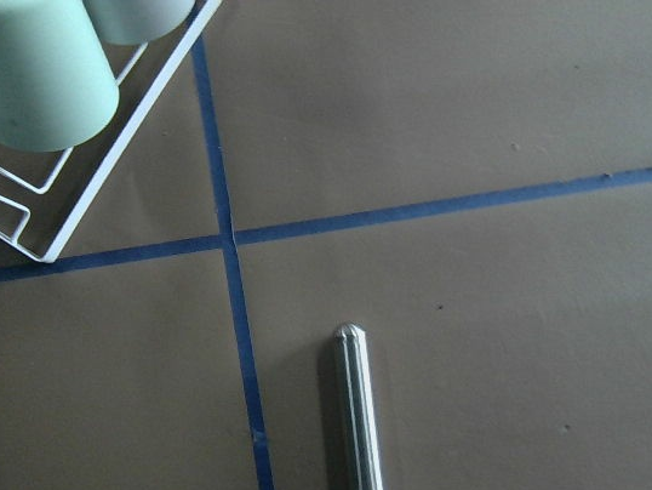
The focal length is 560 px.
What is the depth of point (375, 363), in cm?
38.4
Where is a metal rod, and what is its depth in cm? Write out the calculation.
Pixel: (354, 375)
Edges: (348, 455), (378, 451)
Size in the image = √((378 - 348)² + (455 - 451)²) = 30 px
Real size ≈ 2.0 cm
Depth = focal length × real size / size in the image = 560 × 2.0 / 30 = 37.3 cm
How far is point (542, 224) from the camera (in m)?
0.39
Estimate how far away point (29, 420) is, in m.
0.38
